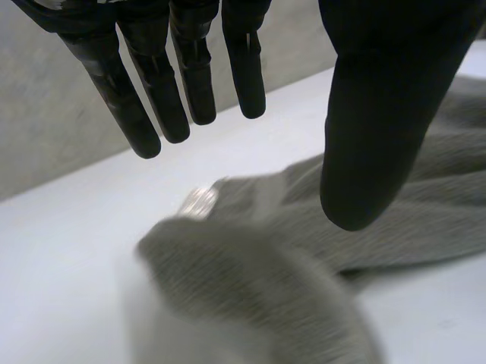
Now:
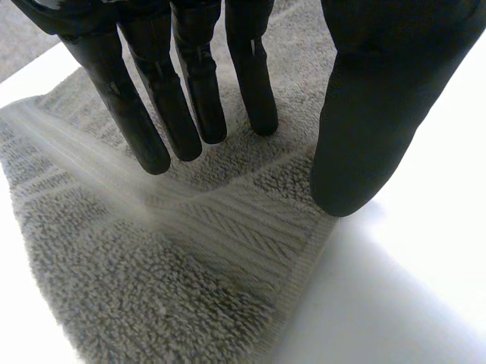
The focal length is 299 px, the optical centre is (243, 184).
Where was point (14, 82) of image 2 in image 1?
[65, 187]
